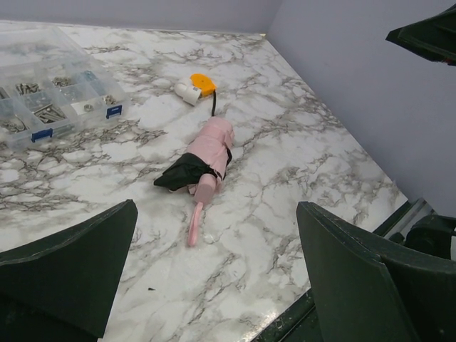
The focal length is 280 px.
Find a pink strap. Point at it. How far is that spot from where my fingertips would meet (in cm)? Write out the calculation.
Where the fingertips would meet: at (217, 209), depth ≈ 14.9 cm
Pink strap: at (195, 219), depth ≈ 45.0 cm
Forward = object depth - fingertip depth = 45.0 - 14.9 = 30.1 cm
Right of the fingertips ≈ -4.9 cm
Down from the fingertips ≈ 5.3 cm
Total distance = √(forward² + right² + down²) = √(30.1² + (-4.9)² + 5.3²) = 31.0 cm
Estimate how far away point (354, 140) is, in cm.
82.5
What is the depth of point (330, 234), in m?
0.102
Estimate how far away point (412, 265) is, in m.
0.065
